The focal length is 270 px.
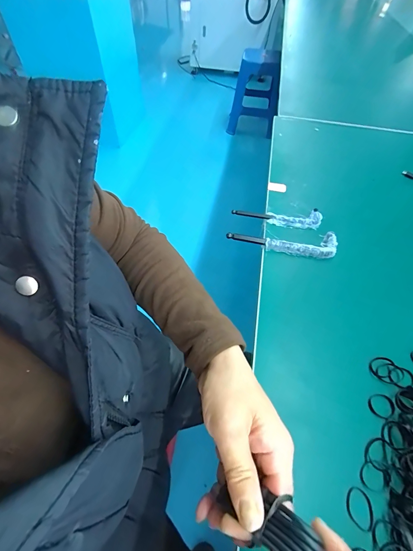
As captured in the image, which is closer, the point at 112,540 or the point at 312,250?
the point at 112,540

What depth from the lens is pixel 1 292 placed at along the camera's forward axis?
0.436 feet

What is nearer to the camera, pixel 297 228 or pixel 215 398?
pixel 215 398

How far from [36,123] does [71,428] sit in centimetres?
18.3

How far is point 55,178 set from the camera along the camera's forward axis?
116 mm

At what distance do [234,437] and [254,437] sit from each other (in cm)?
1.9

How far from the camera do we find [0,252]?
0.125 metres

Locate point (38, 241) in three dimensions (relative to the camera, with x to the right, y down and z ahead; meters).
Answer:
(-0.074, -0.016, 0.114)

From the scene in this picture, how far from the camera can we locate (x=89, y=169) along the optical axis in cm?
11.9

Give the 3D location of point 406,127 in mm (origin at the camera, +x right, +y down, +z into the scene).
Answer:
(524, -392, 689)

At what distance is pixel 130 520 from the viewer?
32.1 cm

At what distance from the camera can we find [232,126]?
79.64 inches

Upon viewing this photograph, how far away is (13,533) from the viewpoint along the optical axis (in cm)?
11.9

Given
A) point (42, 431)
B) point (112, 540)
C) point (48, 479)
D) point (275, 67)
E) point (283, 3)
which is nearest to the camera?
point (48, 479)

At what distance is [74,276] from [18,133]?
2.77 inches

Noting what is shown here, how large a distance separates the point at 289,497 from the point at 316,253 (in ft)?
1.054

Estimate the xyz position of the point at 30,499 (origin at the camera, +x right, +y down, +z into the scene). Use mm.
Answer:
(-79, 99, 126)

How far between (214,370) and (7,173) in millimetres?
193

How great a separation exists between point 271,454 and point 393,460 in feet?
0.593

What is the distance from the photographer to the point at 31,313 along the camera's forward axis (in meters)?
0.139

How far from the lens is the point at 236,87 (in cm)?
209.5

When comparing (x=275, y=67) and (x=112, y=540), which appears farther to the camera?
(x=275, y=67)

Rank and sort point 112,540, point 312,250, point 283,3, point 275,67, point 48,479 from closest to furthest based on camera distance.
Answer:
point 48,479, point 112,540, point 312,250, point 275,67, point 283,3
